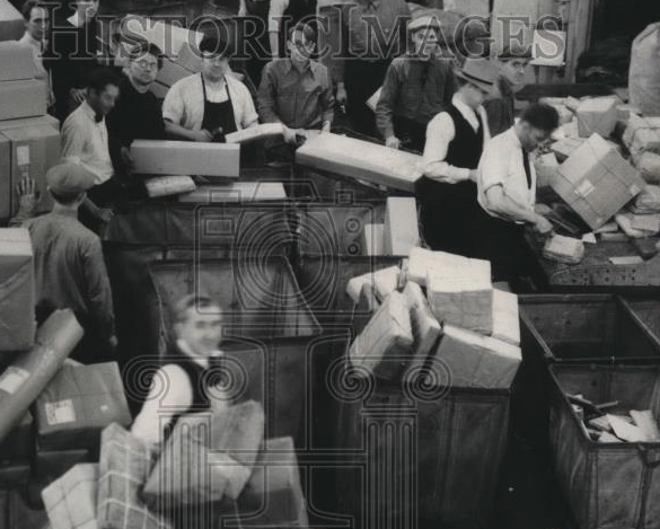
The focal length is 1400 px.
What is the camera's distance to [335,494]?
6.58m

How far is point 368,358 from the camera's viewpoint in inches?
239

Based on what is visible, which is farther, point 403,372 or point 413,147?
point 413,147

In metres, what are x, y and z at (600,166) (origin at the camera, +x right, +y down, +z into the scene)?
(1.56, -0.57, 8.15)

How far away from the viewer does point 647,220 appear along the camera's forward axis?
8148 millimetres

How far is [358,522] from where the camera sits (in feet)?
21.0

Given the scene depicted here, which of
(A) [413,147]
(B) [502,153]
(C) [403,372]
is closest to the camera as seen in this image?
(C) [403,372]

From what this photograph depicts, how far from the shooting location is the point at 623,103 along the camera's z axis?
1031 centimetres

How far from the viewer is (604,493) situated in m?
6.15

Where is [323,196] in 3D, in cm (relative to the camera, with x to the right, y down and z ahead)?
(-4, -39, 812)

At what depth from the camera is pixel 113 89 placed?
7.33m

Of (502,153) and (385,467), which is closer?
(385,467)

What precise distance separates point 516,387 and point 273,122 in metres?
2.40

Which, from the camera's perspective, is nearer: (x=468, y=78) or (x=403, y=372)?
(x=403, y=372)

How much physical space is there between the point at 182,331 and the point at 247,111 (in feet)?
7.54

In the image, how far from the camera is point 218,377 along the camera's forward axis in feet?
20.1

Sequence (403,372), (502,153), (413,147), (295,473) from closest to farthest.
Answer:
(295,473)
(403,372)
(502,153)
(413,147)

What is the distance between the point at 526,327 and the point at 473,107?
1340 millimetres

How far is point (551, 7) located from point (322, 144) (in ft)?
12.7

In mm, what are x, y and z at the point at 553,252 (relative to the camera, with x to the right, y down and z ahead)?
(1232, -68, 7797)

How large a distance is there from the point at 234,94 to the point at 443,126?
4.56 feet

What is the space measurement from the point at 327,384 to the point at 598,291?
75.7 inches

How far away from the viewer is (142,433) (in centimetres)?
525
